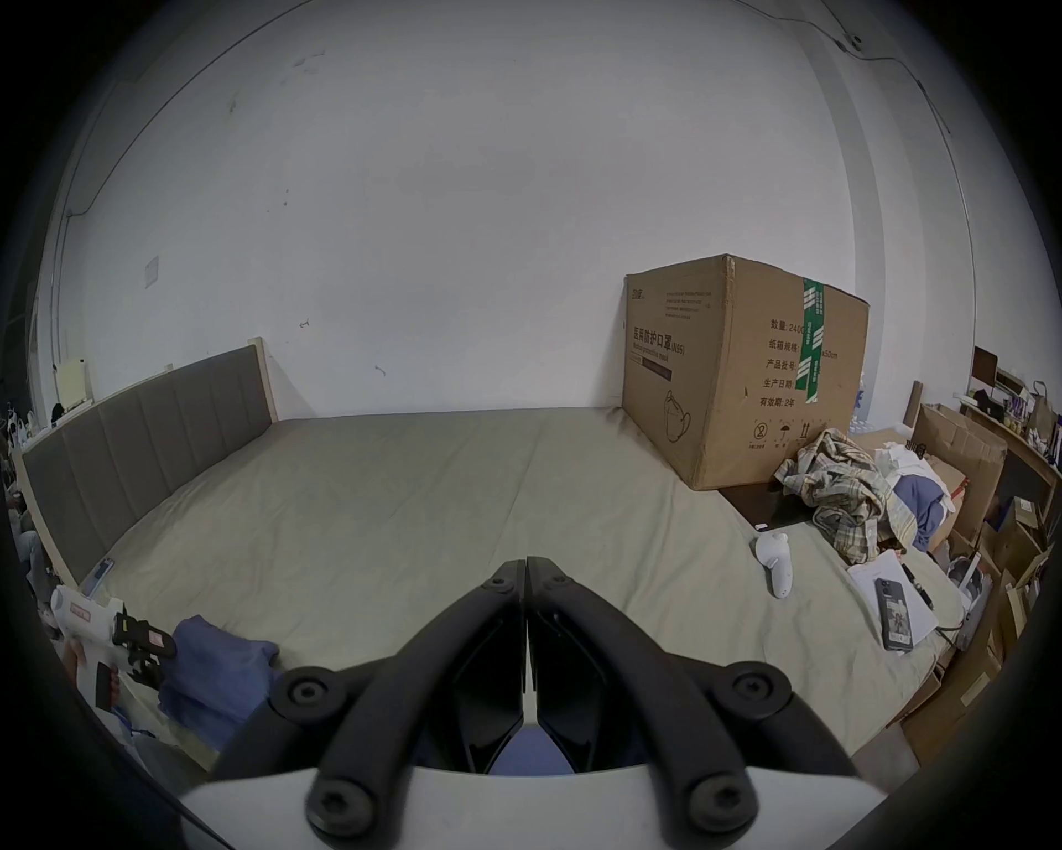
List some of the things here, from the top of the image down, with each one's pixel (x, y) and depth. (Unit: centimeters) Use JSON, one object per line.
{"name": "large cardboard box", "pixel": [733, 365], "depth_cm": 52.8}
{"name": "white handheld controller", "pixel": [772, 551], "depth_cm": 39.5}

